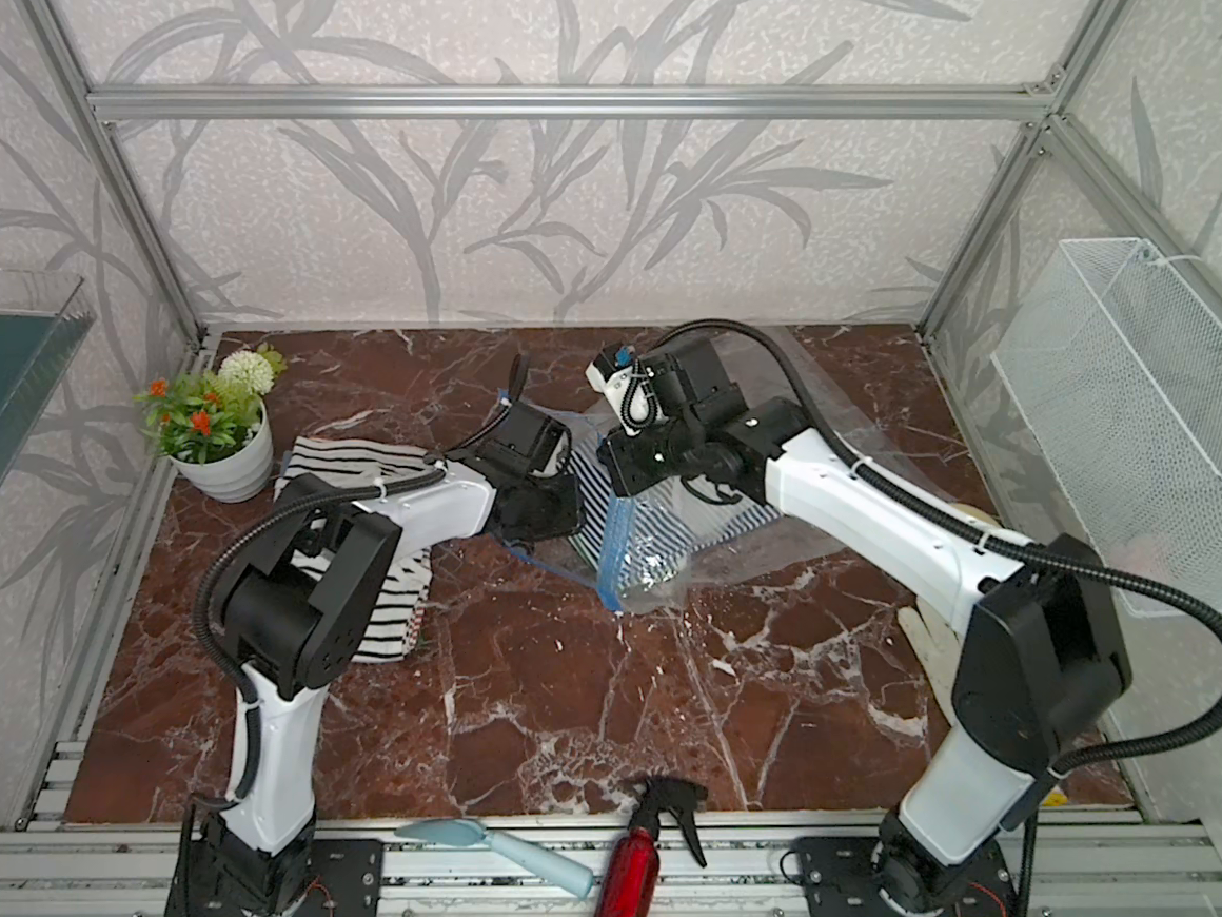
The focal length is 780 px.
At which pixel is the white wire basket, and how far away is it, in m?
(1180, 461), 0.656 m
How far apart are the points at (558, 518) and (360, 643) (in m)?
0.365
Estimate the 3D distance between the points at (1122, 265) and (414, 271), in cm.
89.2
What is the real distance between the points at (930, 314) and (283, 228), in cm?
101.4
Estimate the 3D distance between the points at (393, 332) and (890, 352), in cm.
78.1
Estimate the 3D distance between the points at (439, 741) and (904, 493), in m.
0.560
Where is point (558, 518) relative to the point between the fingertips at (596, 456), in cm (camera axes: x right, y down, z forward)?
-4.2, 7.1, 1.6
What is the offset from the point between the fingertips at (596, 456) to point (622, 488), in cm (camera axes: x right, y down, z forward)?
1.6, 2.3, -10.8
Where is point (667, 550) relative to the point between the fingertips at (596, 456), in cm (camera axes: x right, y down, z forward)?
9.5, 12.3, 8.9
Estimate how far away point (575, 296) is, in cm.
123.8
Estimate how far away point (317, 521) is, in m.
0.585
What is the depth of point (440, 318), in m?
1.267
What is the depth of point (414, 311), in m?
1.257
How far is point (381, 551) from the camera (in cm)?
53.1
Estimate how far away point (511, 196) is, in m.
1.095
